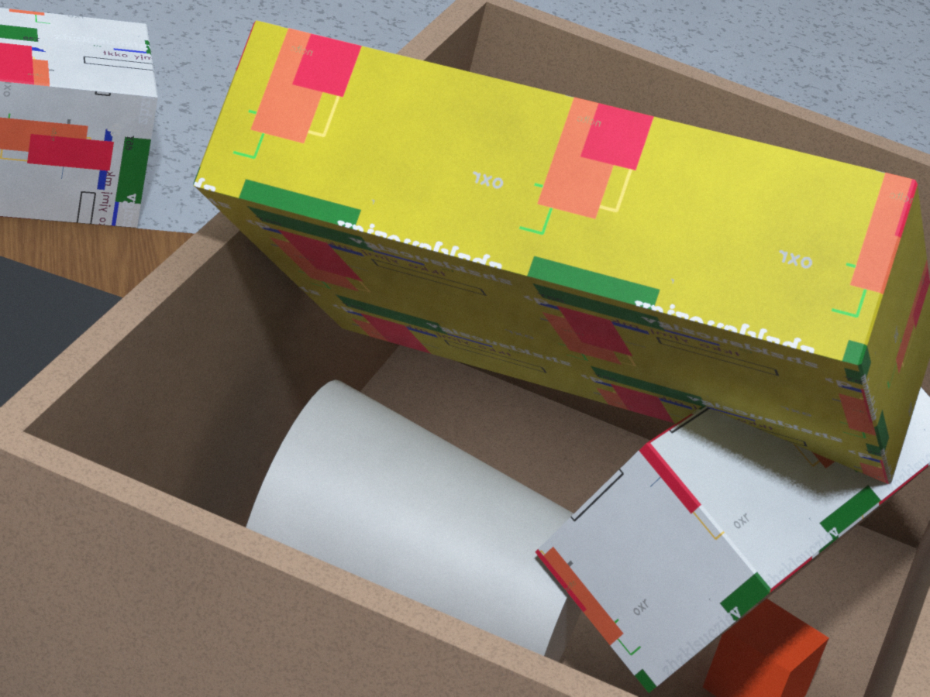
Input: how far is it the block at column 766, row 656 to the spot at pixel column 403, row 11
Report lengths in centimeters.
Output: The direct distance between the block at column 766, row 656 and the spot at pixel column 403, row 11 works out to 57.4 centimetres.
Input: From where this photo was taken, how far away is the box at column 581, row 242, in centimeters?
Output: From where the picture was taken, the box at column 581, row 242 is about 63.1 centimetres away.
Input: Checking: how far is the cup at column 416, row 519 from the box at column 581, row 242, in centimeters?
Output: From the cup at column 416, row 519 to the box at column 581, row 242 it is 16.5 centimetres.
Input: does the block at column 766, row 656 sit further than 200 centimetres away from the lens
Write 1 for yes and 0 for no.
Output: 0
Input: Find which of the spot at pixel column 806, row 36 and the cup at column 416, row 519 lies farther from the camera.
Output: Of the spot at pixel column 806, row 36 and the cup at column 416, row 519, the more distant from the viewpoint is the spot at pixel column 806, row 36.
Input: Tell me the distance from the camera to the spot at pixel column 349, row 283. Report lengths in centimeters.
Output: The range from the camera to the spot at pixel column 349, row 283 is 72.6 centimetres.
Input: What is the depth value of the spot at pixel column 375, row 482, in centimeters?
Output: The distance from the camera to the spot at pixel column 375, row 482 comes out to 76.5 centimetres.
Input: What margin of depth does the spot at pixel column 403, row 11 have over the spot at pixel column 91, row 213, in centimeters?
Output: From the viewpoint, the spot at pixel column 403, row 11 is farther than the spot at pixel column 91, row 213 by approximately 26.6 centimetres.
